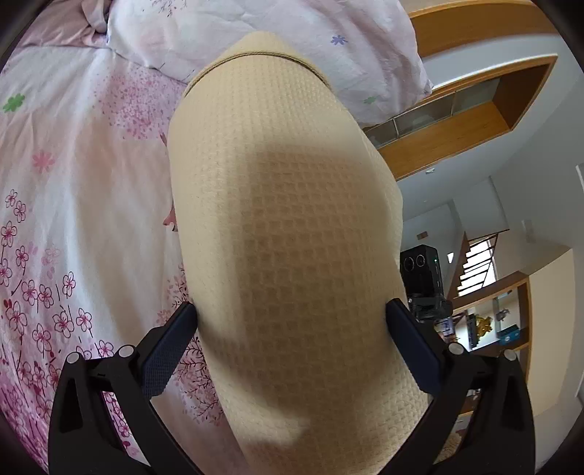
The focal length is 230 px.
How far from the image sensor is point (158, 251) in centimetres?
13.6

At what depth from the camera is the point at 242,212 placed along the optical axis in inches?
3.73

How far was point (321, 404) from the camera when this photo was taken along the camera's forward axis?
80mm

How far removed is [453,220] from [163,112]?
16.231ft

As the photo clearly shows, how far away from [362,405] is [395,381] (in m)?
0.021

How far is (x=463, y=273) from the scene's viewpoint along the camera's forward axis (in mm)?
3416

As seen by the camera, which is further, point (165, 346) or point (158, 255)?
point (158, 255)

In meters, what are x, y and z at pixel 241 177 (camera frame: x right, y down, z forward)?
(-0.023, -0.027, 0.098)

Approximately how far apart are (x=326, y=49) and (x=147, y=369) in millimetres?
323

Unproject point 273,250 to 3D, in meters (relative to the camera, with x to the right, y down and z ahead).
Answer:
(-0.007, 0.005, 0.091)

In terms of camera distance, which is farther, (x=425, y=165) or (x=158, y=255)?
(x=425, y=165)

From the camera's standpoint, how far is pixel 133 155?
137mm

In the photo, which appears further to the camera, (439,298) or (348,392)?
(439,298)

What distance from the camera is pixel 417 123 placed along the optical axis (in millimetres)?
1248

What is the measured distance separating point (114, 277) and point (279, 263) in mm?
103

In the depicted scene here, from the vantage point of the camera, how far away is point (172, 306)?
131mm

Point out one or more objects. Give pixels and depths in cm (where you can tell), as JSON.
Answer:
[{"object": "bed", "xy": [91, 183]}, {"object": "pillow", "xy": [274, 44]}, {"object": "cream waffle-knit garment", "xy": [285, 227], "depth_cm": 9.3}, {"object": "stand", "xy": [429, 308]}]

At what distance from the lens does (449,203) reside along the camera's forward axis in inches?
145.83
